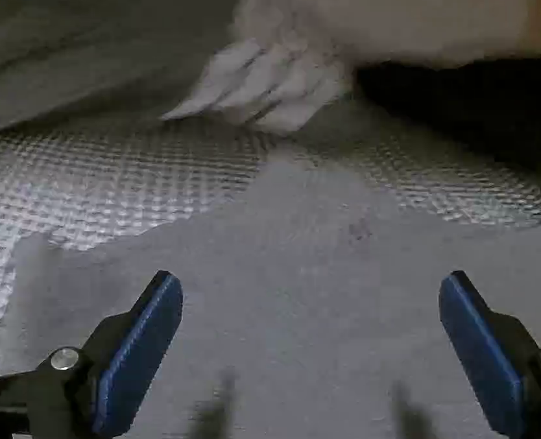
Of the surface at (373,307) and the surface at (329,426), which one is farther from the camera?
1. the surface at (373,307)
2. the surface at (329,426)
1
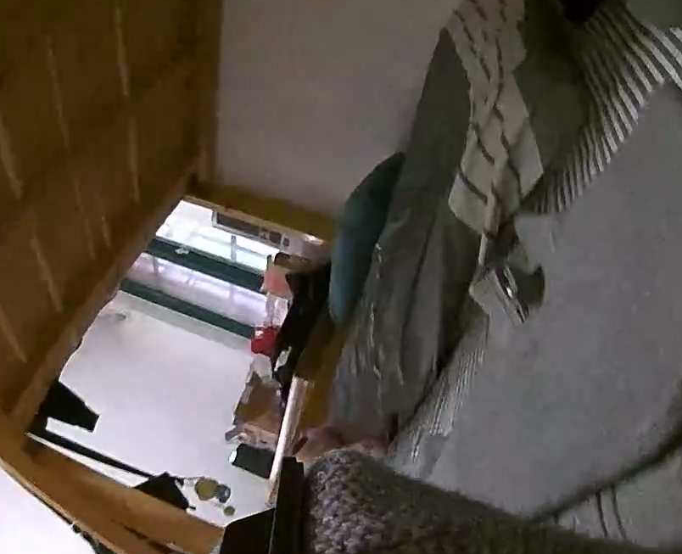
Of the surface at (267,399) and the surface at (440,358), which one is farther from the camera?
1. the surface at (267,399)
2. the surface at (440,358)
1
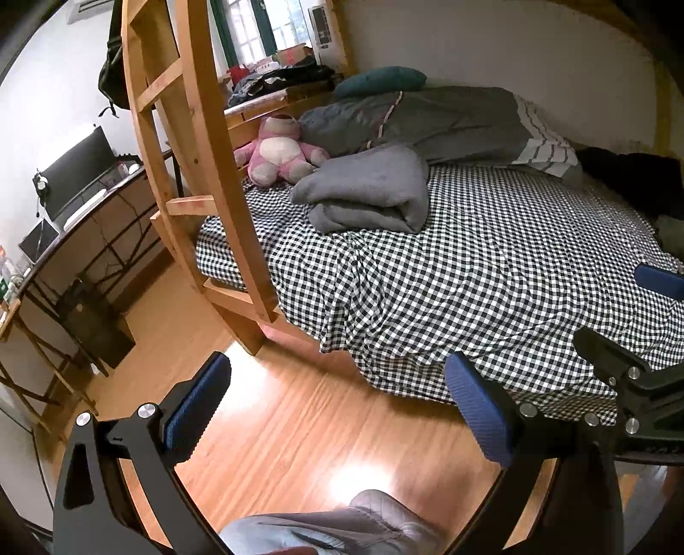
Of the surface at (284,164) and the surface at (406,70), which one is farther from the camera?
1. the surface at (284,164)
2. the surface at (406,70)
2
